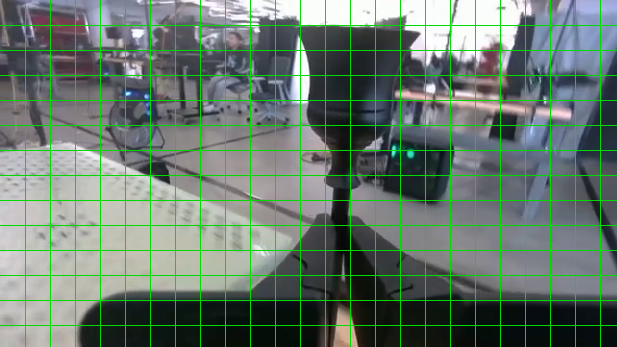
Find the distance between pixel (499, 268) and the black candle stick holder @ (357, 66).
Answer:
~7.2 feet
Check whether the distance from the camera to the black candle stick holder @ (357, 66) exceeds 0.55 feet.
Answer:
no
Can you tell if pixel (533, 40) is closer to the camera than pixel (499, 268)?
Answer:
no
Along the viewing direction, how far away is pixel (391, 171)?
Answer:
~9.1 feet
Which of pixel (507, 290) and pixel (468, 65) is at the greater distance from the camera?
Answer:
pixel (468, 65)
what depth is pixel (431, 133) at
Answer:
~8.7 feet
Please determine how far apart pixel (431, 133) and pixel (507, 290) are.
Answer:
~4.5 feet
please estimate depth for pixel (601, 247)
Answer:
~7.1 feet
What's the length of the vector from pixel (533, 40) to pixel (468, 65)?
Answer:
~2.2 feet
